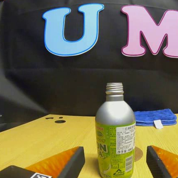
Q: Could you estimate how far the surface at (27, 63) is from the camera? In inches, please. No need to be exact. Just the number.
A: 26
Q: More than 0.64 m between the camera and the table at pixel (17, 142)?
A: no
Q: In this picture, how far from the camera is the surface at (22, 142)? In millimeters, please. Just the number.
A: 368
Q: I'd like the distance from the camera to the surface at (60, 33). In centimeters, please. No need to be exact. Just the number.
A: 59
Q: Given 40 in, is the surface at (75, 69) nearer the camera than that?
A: yes
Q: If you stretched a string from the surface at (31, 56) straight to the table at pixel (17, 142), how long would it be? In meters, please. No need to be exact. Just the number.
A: 0.48
